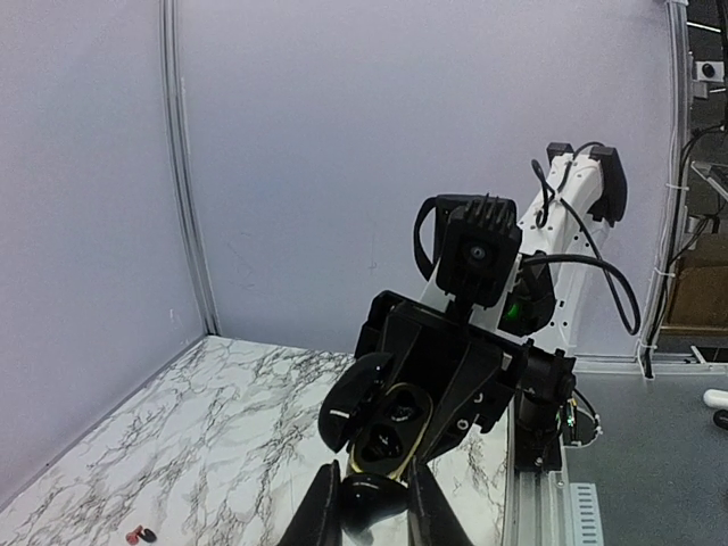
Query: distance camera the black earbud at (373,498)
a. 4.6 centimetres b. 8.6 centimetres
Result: b
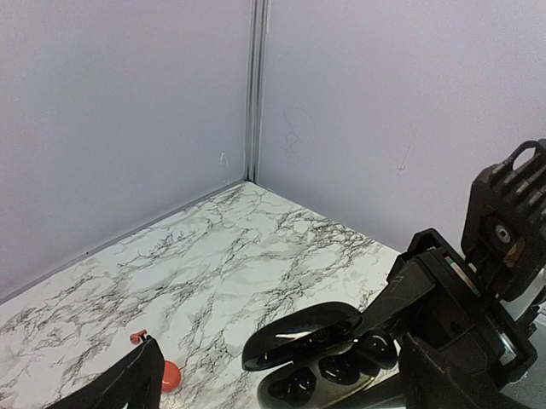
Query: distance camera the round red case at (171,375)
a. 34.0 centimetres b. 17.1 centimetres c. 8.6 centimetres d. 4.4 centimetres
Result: a
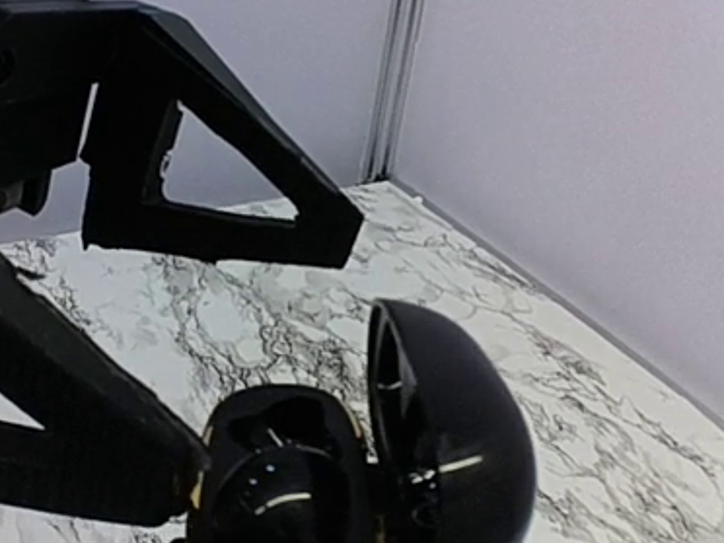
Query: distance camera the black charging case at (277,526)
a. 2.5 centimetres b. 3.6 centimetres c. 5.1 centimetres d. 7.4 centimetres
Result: d
